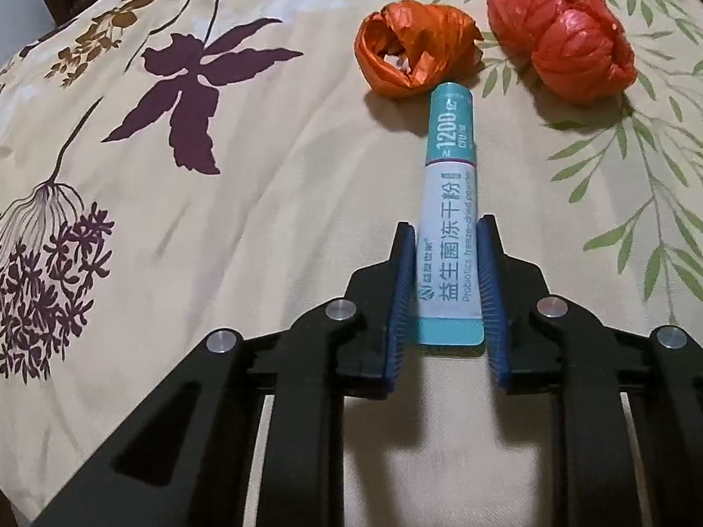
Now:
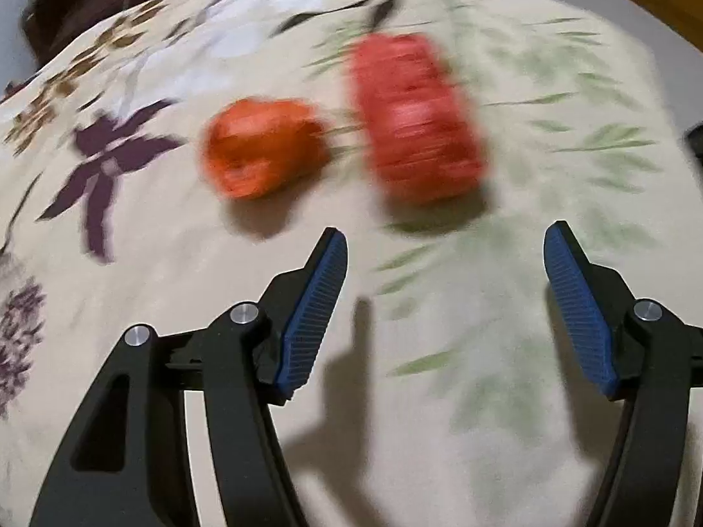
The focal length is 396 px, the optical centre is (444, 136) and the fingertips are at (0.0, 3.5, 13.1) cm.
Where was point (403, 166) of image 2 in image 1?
[585, 59]
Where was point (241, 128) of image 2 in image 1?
[413, 21]
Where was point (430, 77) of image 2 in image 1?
out of view
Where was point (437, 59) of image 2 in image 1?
out of view
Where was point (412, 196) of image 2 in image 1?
[577, 94]
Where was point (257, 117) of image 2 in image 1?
[425, 14]
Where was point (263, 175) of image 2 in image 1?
[430, 69]
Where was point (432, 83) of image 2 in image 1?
out of view
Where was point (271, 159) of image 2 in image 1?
[437, 56]
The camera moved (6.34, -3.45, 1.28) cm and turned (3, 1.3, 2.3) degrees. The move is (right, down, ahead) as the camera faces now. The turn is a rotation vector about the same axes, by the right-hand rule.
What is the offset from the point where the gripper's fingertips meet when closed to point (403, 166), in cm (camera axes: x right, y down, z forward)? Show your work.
Match in image 1: (585, 59)
Lens distortion: small
Without the rotation = (585, 59) rotated by (-3, -1.3, -2.3) degrees = (571, 76)
Shift in x = 571 - 403 = 168 px
Pixels from centre = 571 - 444 = 127 px
Depth = (focal length * move right - pixels from centre * move ahead) / shift = (396 * 6.34 - 127 * 1.28) / 168 = (2510.64 - 162.56) / 168 = 2348.08 / 168 = 14.0 cm
Right of the camera = (x - centre x) * depth / focal length = (403 - 444) * 14.0 / 396 = -1.4 cm
Down from the camera = (y - centre y) * depth / focal length = (166 - 136) * 14.0 / 396 = 1.1 cm
Offset = (right, down, depth) - fingertips = (-1.4, 1.1, 14.0) - (0.0, 3.5, 13.1) = (-1.4, -2.4, 0.9) cm
If I closed now, would that point be between the fingertips? no
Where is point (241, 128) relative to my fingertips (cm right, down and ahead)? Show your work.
Match in image 1: (413, 21)
Lens distortion: too large to triangulate
Estimated depth: about 14.5 cm
Right of the camera: about -8.2 cm
Down from the camera: about -0.3 cm
Offset = (right, down, depth) - fingertips = (-8.2, -0.3, 14.5) - (0.0, 3.5, 13.1) = (-8.2, -3.8, 1.4) cm
If I closed now, would that point be between the fingertips? no
